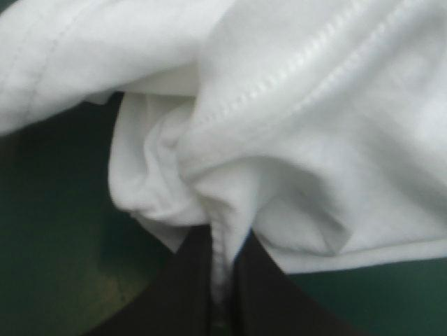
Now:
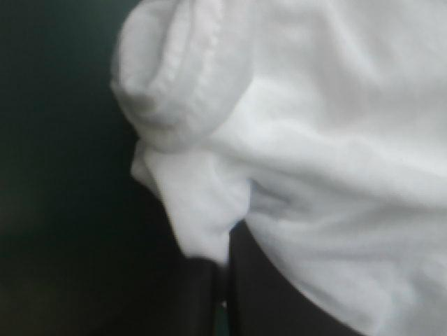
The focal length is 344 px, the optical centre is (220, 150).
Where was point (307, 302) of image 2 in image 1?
on the gripper
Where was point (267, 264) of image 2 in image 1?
on the gripper
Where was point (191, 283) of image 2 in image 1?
on the gripper
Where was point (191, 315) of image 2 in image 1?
on the gripper
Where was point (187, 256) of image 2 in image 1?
on the gripper
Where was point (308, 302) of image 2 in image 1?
on the gripper
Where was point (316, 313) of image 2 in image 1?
on the gripper
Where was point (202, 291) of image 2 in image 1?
on the gripper
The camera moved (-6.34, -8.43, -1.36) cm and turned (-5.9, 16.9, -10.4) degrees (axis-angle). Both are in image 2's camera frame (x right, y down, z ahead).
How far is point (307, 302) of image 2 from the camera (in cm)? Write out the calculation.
Same point in image 1: it moves with the camera, so can't triangulate
Estimated depth ≈ 7.0 cm
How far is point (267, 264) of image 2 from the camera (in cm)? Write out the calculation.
Same point in image 1: it moves with the camera, so can't triangulate
Estimated depth ≈ 8.6 cm
